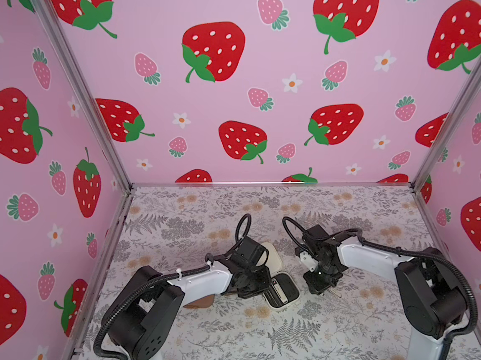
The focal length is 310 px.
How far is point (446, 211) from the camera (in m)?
1.091
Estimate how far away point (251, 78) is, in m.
0.942
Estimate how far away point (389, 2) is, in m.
0.786
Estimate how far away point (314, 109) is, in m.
1.018
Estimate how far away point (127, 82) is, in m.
0.944
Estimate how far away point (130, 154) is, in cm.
114.5
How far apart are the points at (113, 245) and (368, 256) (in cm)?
86.5
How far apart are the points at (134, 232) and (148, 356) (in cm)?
67.3
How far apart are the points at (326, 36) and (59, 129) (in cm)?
76.2
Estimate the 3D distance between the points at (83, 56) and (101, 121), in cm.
20.8
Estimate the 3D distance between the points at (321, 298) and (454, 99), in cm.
77.7
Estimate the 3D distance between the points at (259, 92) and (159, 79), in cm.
31.2
